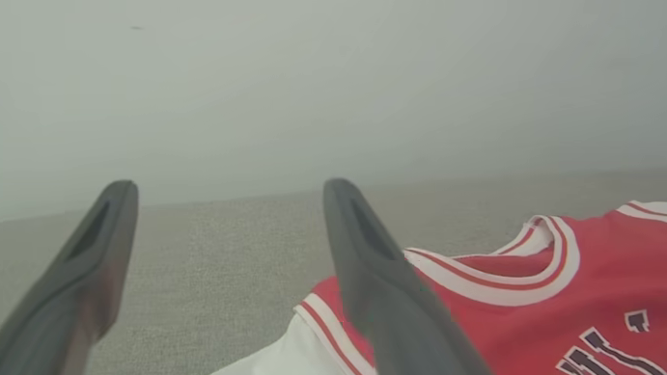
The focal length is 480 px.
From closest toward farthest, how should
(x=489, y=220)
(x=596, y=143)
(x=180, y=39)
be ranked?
1. (x=489, y=220)
2. (x=180, y=39)
3. (x=596, y=143)

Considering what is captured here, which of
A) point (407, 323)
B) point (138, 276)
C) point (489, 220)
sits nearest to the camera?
point (407, 323)

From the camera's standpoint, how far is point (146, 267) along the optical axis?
1.199ft

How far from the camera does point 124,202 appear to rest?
0.289 feet

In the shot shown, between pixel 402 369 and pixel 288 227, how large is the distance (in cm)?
36.1

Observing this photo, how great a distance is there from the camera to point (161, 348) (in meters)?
0.288

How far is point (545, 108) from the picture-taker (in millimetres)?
715

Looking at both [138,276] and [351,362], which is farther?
[138,276]

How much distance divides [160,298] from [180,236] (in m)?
0.089

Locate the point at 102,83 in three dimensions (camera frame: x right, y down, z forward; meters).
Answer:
(-0.304, -0.138, 0.576)

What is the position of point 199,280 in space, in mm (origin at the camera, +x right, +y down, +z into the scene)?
(-102, 71, 351)

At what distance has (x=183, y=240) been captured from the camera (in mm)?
403

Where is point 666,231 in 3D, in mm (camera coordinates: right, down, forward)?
(236, 31, 377)

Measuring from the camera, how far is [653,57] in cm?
71.2

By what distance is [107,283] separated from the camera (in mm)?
78

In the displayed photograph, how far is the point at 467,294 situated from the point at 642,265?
0.391 feet

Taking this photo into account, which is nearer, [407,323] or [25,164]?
[407,323]

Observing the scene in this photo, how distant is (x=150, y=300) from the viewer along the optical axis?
32.7cm

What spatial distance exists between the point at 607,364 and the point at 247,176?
0.488 metres

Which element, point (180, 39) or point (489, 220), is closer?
point (489, 220)

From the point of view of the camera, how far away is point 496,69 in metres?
0.675

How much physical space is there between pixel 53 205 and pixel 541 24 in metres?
0.723

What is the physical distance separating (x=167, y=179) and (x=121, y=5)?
0.246 m
